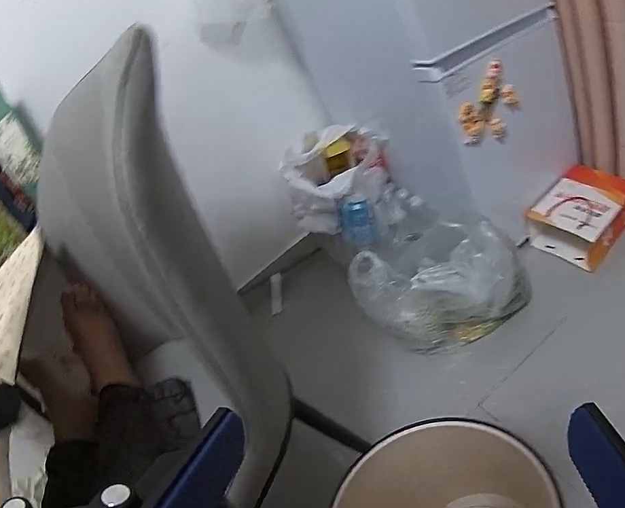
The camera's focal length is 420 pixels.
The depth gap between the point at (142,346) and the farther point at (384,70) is 11.1 cm.
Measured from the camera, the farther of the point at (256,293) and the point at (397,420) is the point at (256,293).
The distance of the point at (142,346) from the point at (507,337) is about 76.9 cm.
